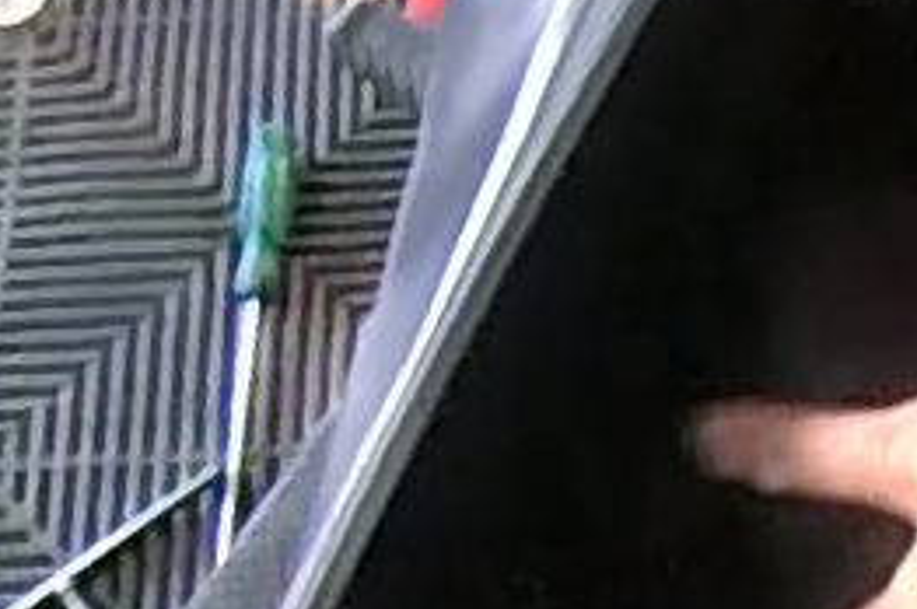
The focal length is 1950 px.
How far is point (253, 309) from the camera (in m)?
1.09
